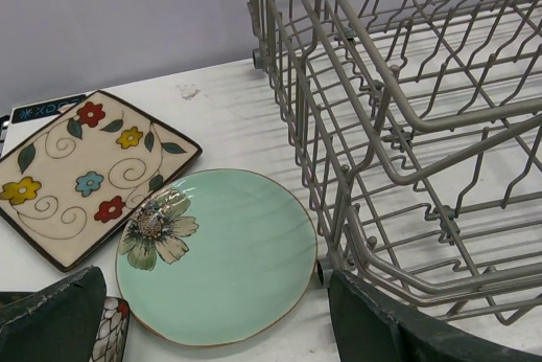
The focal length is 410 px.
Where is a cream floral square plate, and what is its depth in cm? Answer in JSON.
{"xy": [73, 181], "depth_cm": 49.7}
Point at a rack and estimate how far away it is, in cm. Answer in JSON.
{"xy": [423, 103], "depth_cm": 48.8}
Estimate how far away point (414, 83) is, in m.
0.509
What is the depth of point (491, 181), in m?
0.418
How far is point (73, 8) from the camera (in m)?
0.510
